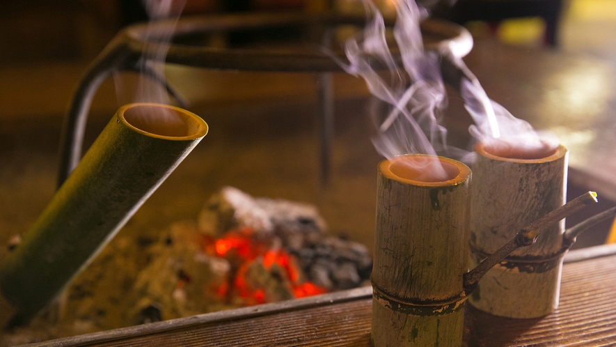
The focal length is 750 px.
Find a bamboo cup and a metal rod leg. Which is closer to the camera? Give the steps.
Bamboo cup: pixel (502, 221), depth ~ 53.6 cm
Metal rod leg: pixel (325, 124), depth ~ 100.1 cm
Depths: 53.6 < 100.1
Closer to the camera: bamboo cup
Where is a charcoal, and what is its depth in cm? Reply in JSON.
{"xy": [257, 214], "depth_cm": 83.8}
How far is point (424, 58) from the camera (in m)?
0.63
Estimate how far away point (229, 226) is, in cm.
82.2
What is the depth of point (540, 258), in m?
0.54
